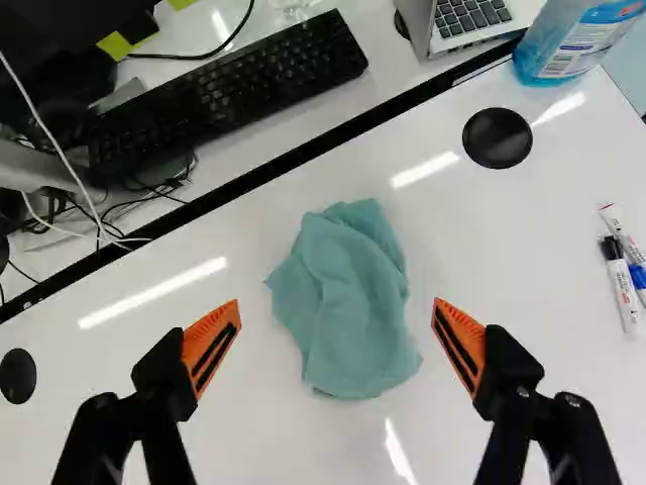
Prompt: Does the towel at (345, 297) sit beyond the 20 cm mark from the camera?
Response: yes

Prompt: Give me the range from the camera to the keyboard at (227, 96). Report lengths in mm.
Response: 353

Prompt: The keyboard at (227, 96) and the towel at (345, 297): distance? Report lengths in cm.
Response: 33.7

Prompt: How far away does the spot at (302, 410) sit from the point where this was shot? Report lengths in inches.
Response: 12.3

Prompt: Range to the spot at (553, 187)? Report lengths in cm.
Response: 31.2

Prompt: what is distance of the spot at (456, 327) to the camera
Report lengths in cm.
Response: 14.3

